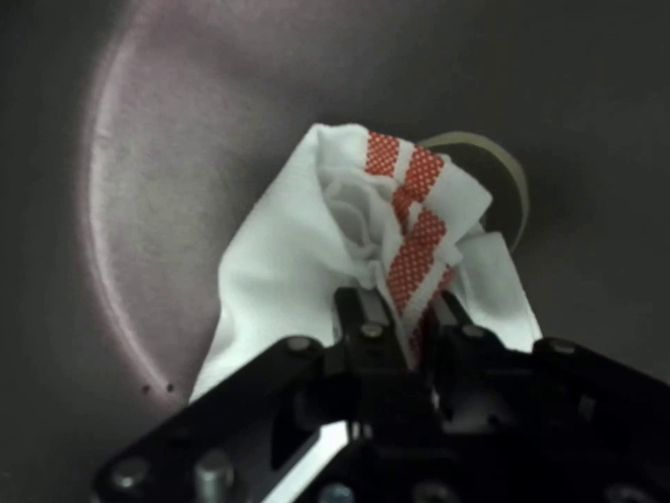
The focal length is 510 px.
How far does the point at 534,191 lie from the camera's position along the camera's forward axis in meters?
0.18

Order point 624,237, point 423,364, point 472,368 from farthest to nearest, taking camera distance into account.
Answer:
point 624,237 → point 423,364 → point 472,368

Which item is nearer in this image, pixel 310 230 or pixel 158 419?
pixel 310 230

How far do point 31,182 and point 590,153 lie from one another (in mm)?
178

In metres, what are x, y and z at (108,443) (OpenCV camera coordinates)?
(-0.083, 0.070, 0.181)

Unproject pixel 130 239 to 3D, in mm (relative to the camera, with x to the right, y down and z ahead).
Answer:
(-71, -4, 172)

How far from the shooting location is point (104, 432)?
7.08 inches

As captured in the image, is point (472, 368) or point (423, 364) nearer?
point (472, 368)

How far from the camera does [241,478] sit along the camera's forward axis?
9.0 cm

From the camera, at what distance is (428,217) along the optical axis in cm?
16.1

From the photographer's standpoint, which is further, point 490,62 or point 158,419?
point 158,419

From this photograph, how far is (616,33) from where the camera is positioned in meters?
0.16

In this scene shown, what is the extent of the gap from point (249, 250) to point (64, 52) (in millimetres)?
79

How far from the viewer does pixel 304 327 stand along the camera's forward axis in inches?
6.42

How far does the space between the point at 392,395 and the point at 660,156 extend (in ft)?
0.44

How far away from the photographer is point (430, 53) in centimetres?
15.8

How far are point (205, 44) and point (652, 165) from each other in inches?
5.81

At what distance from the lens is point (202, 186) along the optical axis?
167 mm

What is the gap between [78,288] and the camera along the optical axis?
0.559 ft

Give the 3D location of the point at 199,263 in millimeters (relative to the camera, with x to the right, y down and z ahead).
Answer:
(-48, 4, 176)

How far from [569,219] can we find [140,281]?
0.492 feet

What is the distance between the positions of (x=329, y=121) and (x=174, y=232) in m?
0.06

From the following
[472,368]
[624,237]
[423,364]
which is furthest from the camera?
[624,237]
